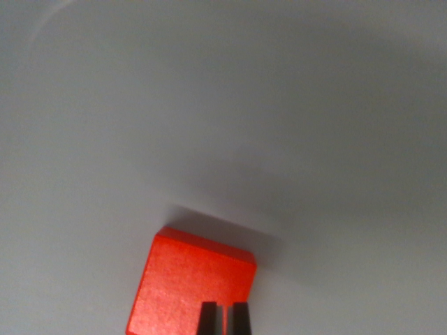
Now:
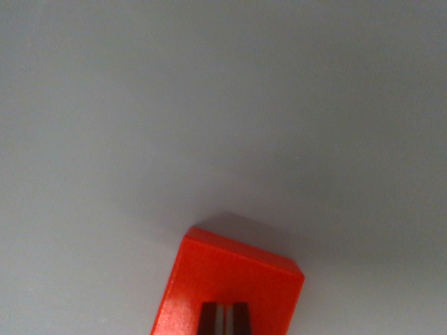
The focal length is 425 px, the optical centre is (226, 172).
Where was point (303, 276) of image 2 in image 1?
[255, 265]
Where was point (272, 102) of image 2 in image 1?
[230, 119]
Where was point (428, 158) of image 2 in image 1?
[361, 163]
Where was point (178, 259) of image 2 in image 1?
[151, 255]
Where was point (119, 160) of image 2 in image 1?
[99, 172]
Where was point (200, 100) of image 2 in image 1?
[168, 118]
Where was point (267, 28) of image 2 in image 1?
[223, 56]
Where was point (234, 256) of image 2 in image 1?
[198, 251]
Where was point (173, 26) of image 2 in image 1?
[143, 56]
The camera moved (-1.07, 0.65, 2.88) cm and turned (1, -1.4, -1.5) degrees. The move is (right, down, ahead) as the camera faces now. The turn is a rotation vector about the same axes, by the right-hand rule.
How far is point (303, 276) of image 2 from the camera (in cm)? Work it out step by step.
Match in image 1: (255, 265)
Lens distortion: small
Without the rotation = (255, 265) rotated by (-1, 1.4, 1.5) degrees = (263, 274)
Shift in x = 263 - 303 = -40 px
Pixels from centre = 263 - 226 = 37 px
Depth = (focal length * move right - pixels from centre * move ahead) / shift = (425 * (-1.07) - 37 * 2.88) / (-40) = (-454.75 - 106.56) / (-40) = -561.31 / (-40) = 14.0 cm
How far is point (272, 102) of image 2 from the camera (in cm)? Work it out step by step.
Match in image 1: (230, 119)
Lens distortion: small
Without the rotation = (230, 119) rotated by (-1, 1.4, 1.5) degrees = (242, 127)
Shift in x = 242 - 272 = -30 px
Pixels from centre = 242 - 226 = 16 px
Depth = (focal length * move right - pixels from centre * move ahead) / shift = (425 * (-1.07) - 16 * 2.88) / (-30) = (-454.75 - 46.08) / (-30) = -500.83 / (-30) = 16.7 cm
